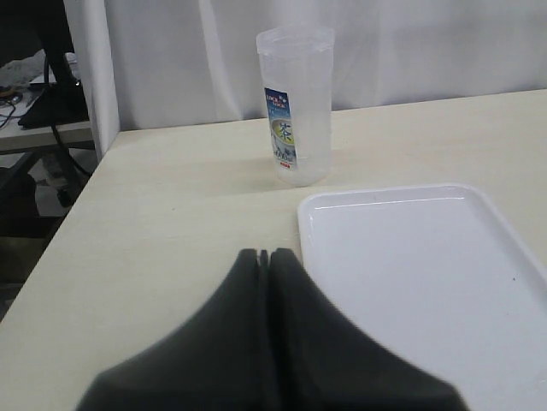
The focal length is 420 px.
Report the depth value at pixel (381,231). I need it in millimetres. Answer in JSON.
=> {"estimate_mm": 421}
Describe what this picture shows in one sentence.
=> A light-coloured table holds a clear plastic container with a colourful label and a shallow white tray, with a pale curtain behind and dark gripper fingers in the foreground.
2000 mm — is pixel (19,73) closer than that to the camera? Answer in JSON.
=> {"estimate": true}
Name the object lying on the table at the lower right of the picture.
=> It is a shallow white tray with rounded corners.
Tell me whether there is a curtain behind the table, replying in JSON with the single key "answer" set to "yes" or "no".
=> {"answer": "yes"}
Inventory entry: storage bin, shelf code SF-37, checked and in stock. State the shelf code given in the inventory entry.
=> The shelf code is SF-37.
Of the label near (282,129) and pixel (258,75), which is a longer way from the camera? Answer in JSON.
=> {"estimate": "pixel (258,75)"}
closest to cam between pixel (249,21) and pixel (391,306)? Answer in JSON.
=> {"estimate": "pixel (391,306)"}
